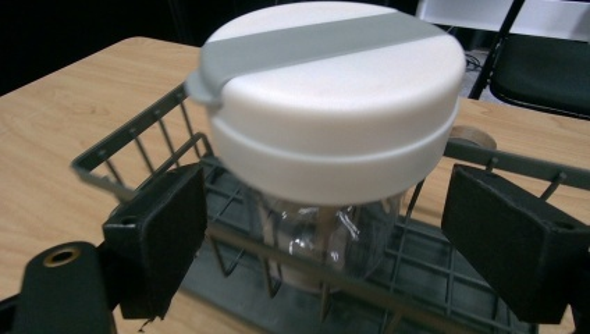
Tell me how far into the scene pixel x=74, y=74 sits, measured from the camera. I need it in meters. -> It's about 0.431 meters away.
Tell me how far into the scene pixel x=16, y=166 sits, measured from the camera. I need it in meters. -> It's about 0.293 meters away.
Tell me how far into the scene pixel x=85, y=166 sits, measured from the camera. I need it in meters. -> It's about 0.145 meters away.
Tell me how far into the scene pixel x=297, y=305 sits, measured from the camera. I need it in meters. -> It's about 0.181 meters away.
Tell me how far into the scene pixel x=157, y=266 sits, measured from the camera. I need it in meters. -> It's about 0.067 meters away.
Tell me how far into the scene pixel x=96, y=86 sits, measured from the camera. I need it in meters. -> It's about 0.404 meters away.
